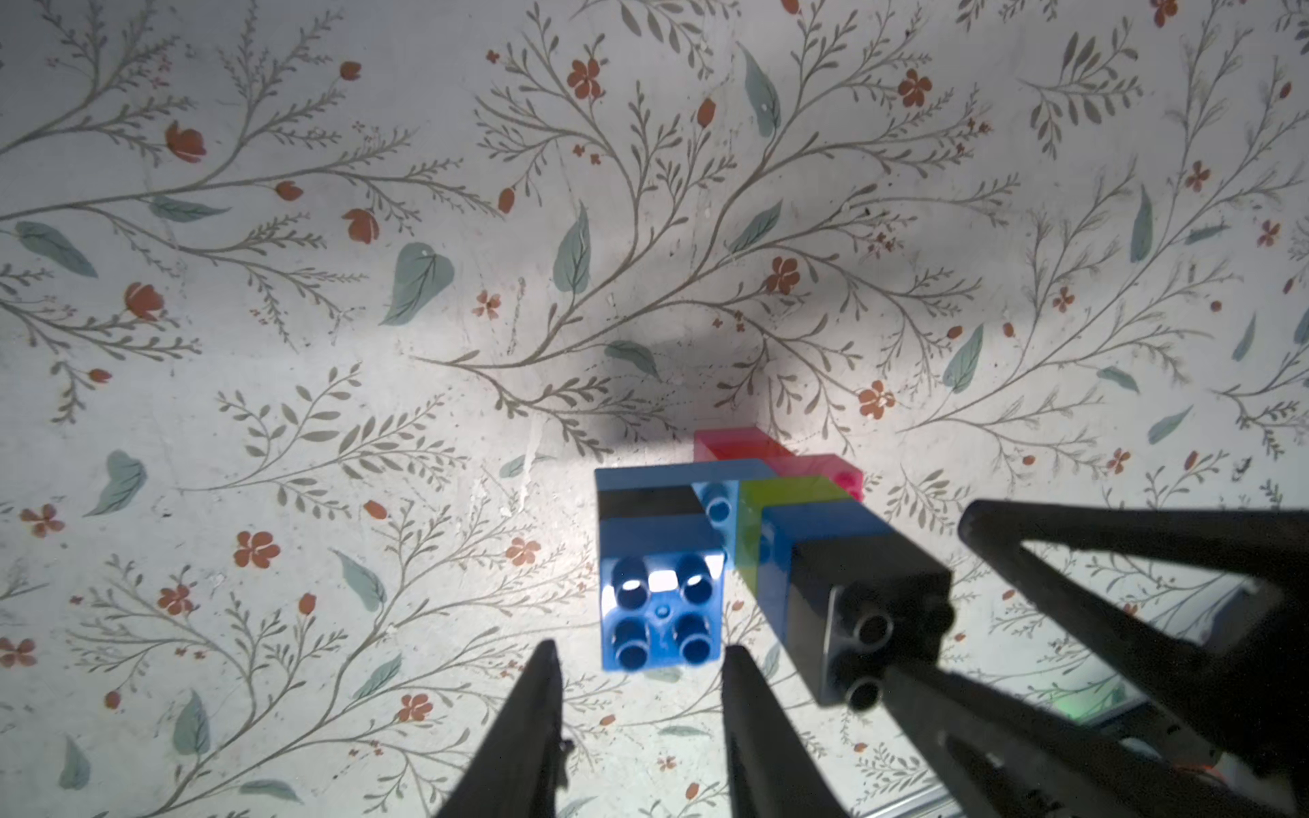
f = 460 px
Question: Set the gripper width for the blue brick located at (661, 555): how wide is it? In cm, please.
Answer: 3.0 centimetres.

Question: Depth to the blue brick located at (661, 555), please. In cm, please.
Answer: 11.2 centimetres.

